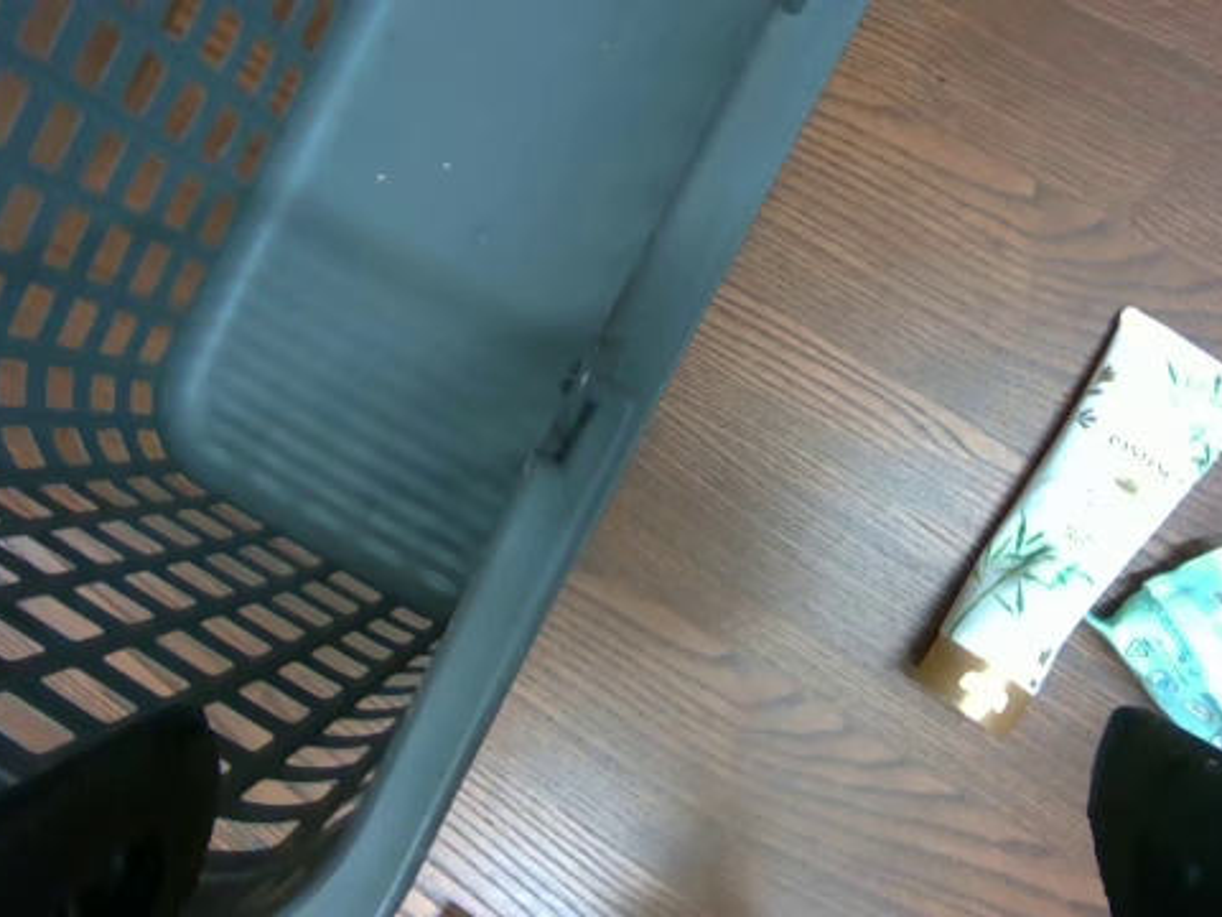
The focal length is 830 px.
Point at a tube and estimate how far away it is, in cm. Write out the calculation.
Location: (1167, 406)
Edges: (972, 720), (1200, 349)
Apparent span = √((1200 - 972)² + (720 - 349)²) = 435 px
Actual span ≈ 21.4 cm
Depth = focal length · actual span / apparent span = 830 · 21.4 / 435 = 40.8 cm
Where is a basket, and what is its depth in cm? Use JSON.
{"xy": [278, 253], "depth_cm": 46.4}
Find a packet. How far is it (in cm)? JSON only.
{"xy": [1195, 632], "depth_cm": 37.6}
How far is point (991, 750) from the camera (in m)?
0.41
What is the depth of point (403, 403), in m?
0.45
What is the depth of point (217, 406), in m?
0.47
